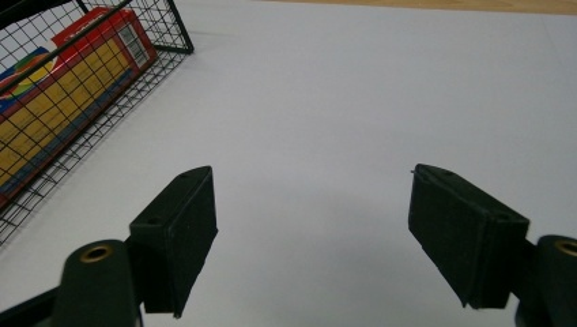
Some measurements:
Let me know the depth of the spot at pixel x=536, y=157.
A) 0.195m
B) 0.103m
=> A
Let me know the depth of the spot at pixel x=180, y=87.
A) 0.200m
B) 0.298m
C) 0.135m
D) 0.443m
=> B
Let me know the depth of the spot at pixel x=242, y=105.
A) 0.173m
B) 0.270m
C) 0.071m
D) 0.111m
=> B
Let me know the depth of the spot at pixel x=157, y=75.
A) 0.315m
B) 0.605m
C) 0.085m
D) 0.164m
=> A
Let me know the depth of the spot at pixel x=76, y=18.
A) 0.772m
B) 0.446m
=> B
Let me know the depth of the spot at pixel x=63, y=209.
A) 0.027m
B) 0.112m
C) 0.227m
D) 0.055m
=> C
